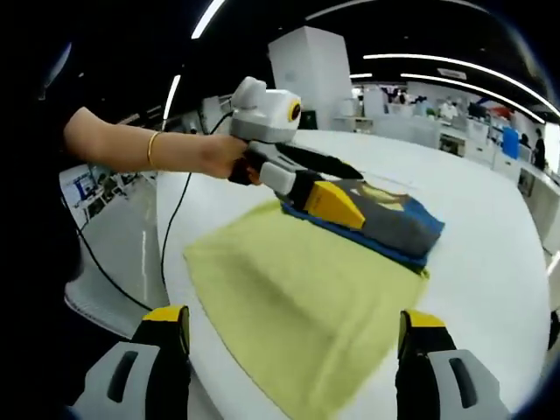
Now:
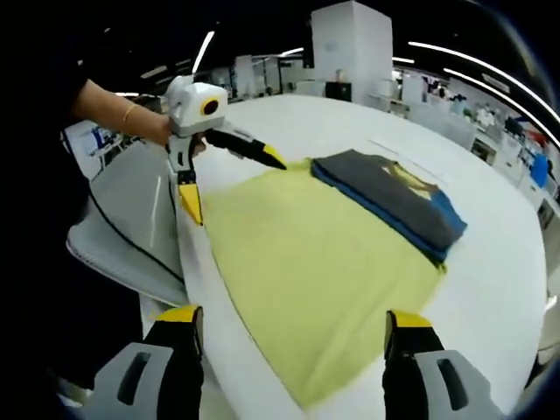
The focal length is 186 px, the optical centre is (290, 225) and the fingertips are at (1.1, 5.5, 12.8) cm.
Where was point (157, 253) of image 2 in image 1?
[152, 304]
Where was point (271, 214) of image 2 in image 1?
[249, 256]
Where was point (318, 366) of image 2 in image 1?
[316, 385]
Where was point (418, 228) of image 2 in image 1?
[393, 241]
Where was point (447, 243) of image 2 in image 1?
[426, 248]
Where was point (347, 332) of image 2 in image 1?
[340, 352]
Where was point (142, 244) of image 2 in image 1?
[137, 297]
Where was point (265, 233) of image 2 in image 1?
[245, 275]
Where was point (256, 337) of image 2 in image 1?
[252, 374]
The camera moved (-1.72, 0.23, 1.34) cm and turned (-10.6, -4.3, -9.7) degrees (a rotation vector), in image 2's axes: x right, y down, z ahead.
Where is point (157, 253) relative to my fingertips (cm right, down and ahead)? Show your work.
In image 1: (152, 304)
Lens distortion: too large to triangulate
Estimated depth ≈ 22.5 cm
Right of the camera ≈ -19.9 cm
Down from the camera ≈ 4.2 cm
From the fingertips = (right, down, depth) − fingertips = (-19.9, 4.2, 22.5) − (1.1, 5.5, 12.8) = (-21.0, -1.3, 9.7) cm
Between the fingers? no
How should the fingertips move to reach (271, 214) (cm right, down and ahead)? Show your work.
In image 1: (249, 256)
Lens distortion: small
Without the rotation = (249, 256) rotated by (10.6, 4.3, 9.7) degrees = (262, 215)
Shift in x = 262 − 271 = -9 px, too small to triangulate
Estimated depth ≈ 28.5 cm
Right of the camera = (x − centre x) × depth / focal length = (271 − 290) × 28.5 / 186 = -2.9 cm
Down from the camera = (y − centre y) × depth / focal length = (214 − 225) × 28.5 / 186 = -1.7 cm
From the fingertips = (right, down, depth) − fingertips = (-2.9, -1.7, 28.5) − (1.1, 5.5, 12.8) = (-4.0, -7.2, 15.7) cm
Between the fingers? no
